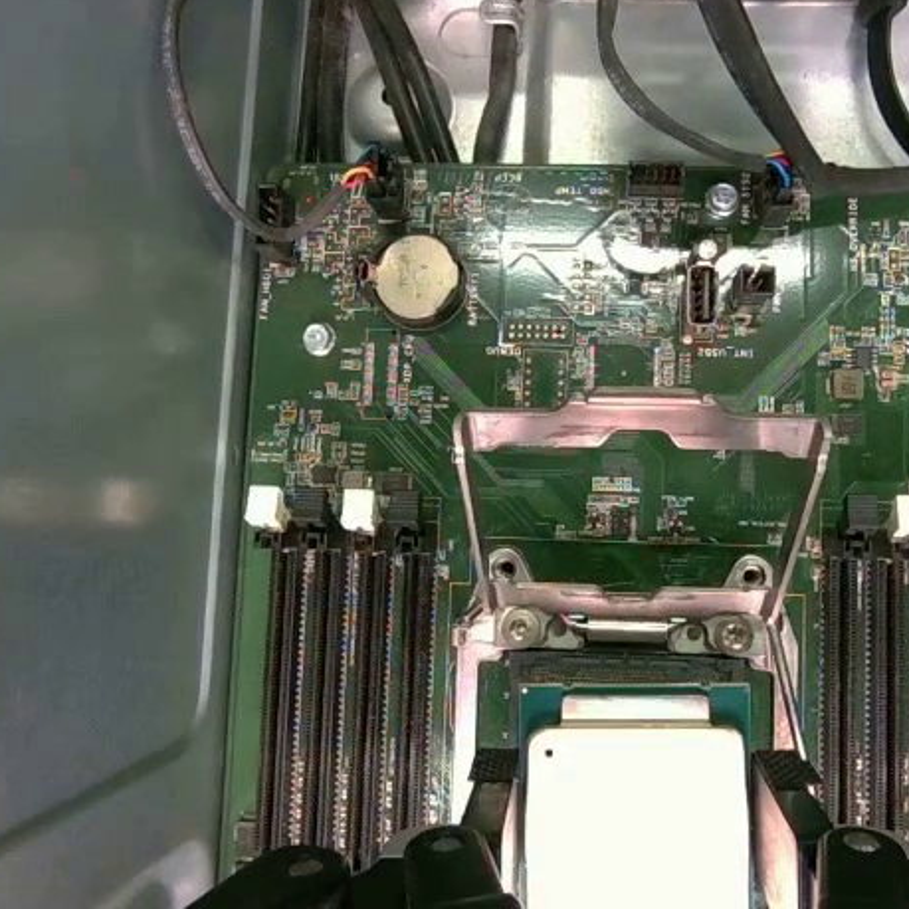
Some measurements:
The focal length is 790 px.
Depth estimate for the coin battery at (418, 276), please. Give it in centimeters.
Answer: The coin battery at (418, 276) sits 18.0 centimeters from the camera.
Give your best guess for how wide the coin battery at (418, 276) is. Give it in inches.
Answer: The physical width of the coin battery at (418, 276) comes out to 0.9 inches.
